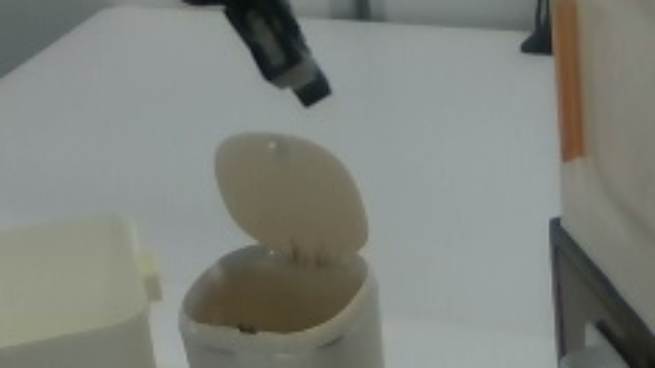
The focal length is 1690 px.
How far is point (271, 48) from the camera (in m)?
1.010
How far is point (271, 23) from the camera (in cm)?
101.6
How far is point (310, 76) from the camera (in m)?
1.086
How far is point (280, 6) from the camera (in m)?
1.034
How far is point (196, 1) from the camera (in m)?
1.001
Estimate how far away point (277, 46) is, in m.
1.010
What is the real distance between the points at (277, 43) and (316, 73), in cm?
8.6
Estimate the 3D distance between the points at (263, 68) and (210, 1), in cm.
5.0
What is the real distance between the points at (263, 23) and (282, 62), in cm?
2.6
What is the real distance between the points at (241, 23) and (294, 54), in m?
0.036
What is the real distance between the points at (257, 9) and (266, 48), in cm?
2.3
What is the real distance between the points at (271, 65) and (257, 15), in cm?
3.1
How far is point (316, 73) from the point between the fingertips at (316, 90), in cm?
2.1
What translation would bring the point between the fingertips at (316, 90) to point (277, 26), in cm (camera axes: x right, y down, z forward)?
-2.4, -2.4, -8.6
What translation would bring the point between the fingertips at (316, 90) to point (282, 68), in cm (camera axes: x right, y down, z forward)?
-2.1, 0.4, -9.5
